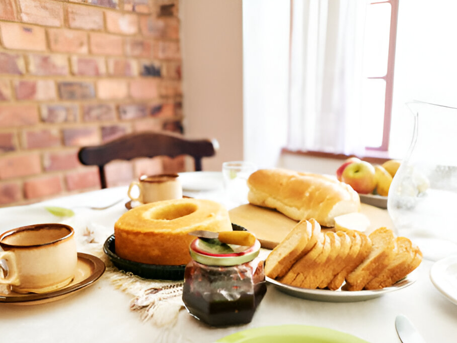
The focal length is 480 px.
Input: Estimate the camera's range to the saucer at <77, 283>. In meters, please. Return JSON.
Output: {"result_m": 0.565}
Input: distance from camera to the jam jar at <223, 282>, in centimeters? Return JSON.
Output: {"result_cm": 49.5}
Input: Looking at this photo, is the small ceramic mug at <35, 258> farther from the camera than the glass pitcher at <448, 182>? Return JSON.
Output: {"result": false}
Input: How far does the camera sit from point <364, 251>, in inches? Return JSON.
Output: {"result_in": 22.8}
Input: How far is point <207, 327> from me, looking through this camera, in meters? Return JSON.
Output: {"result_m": 0.517}
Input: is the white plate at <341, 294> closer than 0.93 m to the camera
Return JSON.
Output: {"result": true}
